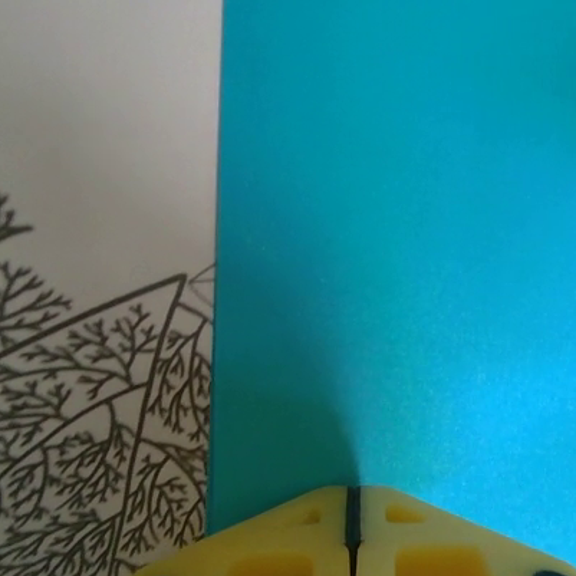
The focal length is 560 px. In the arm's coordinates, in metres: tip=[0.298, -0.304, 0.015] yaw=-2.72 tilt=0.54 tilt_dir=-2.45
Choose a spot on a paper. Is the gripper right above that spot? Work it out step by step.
Paper: pixel (451, 250)
Spot straight below the gripper: (348, 509)
Error right in the picture ≈ 0.019 m
Error up in the picture ≈ 0.043 m
Picture right, in the arm's axes = (cos(yaw), sin(yaw)) = (cos(-2.72), sin(-2.72)) = (-0.912, -0.409)
Picture up, in the arm's axes = (-sin(yaw), cos(yaw)) = (0.409, -0.912)
Move = error right · picture right + error up · picture up = 0.019 · (-0.912, -0.409) + 0.043 · (0.409, -0.912) = (0.000, -0.047) m
Goal = tip + move = (0.298, -0.304) + (0.000, -0.047) = (0.298, -0.351) m
Distance to move = √(0.000² + (-0.047)²) = 0.047 m
Lined up (within 0.02 m)? 0.047 ≥ 0.02, so no
